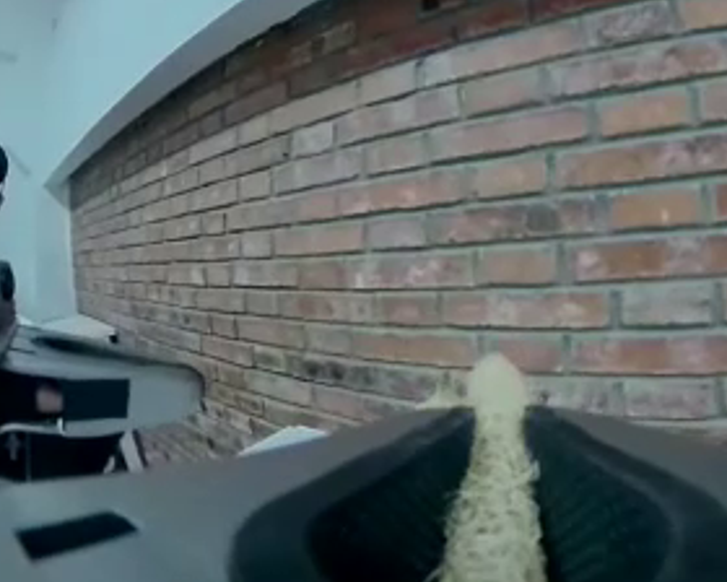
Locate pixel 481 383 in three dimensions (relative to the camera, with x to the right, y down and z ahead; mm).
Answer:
(36, 30, 123)

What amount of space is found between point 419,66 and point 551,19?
8.16 inches

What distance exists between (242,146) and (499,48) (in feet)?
1.906

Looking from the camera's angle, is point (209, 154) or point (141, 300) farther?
point (141, 300)

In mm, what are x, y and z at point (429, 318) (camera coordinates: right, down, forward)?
(94, 41, 573)

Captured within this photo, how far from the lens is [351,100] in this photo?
0.608 meters

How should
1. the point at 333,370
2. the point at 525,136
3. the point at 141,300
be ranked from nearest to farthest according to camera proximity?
the point at 525,136, the point at 333,370, the point at 141,300

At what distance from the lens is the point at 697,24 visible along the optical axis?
263 millimetres

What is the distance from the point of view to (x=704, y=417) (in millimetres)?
347

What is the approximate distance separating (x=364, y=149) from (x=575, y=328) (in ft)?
1.353

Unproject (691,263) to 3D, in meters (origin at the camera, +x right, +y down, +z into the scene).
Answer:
(0.352, -0.016, 0.329)

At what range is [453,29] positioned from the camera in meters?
0.470

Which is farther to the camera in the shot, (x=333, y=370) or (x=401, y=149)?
(x=333, y=370)

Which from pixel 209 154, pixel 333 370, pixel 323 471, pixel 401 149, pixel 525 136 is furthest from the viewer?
pixel 209 154

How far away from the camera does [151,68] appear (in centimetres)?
80.6

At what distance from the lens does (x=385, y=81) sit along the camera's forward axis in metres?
0.559

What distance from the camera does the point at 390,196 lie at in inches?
22.98

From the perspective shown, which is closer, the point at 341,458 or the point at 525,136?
the point at 341,458

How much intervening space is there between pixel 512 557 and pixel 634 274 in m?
0.399

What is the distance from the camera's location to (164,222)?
1111 millimetres

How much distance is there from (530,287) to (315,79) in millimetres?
518

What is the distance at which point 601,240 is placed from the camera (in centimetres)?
39.4

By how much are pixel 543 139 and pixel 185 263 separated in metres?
0.930
